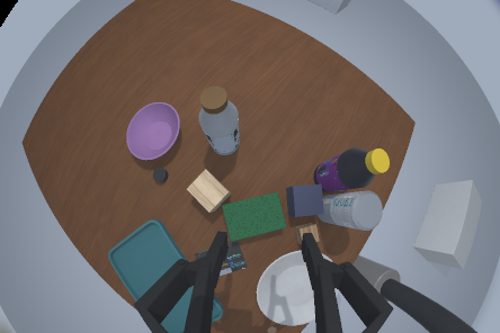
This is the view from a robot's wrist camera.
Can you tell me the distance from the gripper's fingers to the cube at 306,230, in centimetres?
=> 18.9 cm
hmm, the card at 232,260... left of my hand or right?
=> left
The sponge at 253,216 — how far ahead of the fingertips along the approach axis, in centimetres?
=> 14.6 cm
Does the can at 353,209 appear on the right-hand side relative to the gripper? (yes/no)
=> yes
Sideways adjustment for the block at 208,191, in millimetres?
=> left 85 mm
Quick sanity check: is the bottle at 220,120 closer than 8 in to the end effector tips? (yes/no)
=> yes
